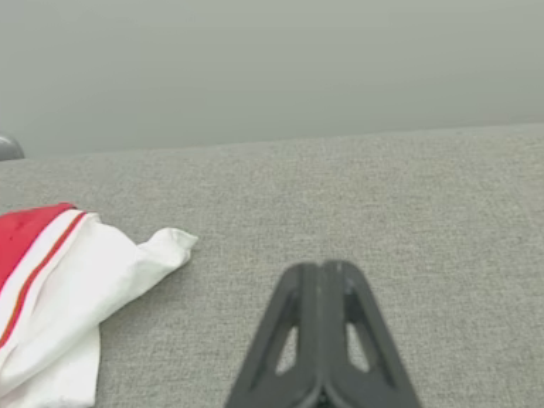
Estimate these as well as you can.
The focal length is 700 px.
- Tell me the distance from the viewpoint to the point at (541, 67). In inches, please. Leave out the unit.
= 25.4
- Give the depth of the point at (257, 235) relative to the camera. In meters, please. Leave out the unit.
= 0.363
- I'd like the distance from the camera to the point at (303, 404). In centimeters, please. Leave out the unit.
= 7.8
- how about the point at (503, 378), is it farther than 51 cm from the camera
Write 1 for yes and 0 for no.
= 0
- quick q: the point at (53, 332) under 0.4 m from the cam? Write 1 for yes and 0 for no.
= 1
